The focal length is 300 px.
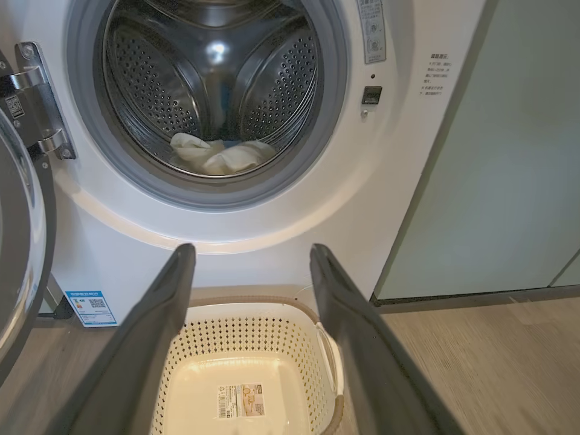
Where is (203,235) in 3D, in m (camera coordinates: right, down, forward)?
(-0.141, 0.031, 0.470)

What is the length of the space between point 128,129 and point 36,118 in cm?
10.8

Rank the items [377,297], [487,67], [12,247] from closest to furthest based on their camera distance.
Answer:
[12,247]
[487,67]
[377,297]

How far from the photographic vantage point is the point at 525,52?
1.165 ft

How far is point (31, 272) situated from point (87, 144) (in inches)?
7.55

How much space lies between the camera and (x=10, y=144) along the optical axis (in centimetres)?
19.6

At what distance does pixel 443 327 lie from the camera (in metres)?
0.685

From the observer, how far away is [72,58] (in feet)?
0.943

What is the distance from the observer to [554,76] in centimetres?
38.1

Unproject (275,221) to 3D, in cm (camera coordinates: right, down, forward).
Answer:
(-2.3, 0.7, 47.6)

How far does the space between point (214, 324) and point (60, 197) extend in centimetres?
32.9

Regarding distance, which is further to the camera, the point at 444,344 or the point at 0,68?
the point at 444,344

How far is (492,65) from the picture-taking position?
358 millimetres

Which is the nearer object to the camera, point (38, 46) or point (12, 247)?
point (12, 247)

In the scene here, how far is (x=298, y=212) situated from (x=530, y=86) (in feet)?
1.101

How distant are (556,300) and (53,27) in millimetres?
1120

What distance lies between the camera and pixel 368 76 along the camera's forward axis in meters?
0.356

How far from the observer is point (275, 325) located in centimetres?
54.9

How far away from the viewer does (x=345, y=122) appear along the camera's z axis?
39.0cm

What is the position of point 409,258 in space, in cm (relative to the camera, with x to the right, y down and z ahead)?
(21.1, 7.4, 55.5)

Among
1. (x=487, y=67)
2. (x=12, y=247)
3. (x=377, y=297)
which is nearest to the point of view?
(x=12, y=247)

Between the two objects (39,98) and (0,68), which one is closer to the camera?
(0,68)

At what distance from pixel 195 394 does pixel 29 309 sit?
0.375m
